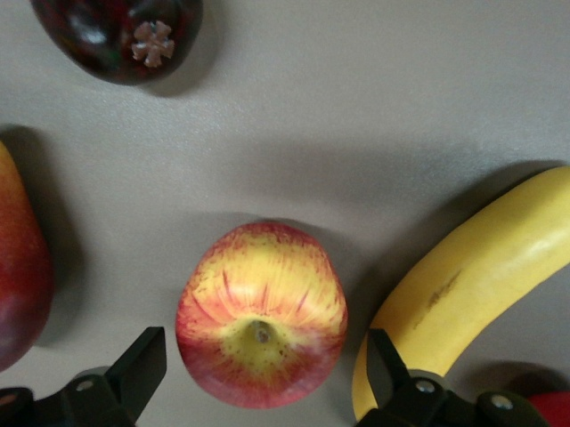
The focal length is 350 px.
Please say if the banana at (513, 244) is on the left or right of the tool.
Right.
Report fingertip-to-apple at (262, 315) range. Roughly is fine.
5 centimetres.
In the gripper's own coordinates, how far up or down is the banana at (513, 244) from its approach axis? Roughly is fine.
5 centimetres up.
